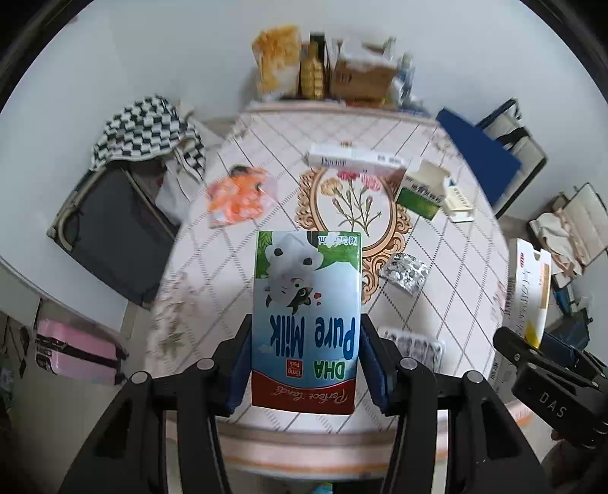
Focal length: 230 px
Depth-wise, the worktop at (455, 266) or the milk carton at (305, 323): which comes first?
The milk carton sits closer.
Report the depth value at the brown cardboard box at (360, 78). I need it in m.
It's about 0.549 meters away.
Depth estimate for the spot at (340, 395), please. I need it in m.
About 0.088 meters from the camera.
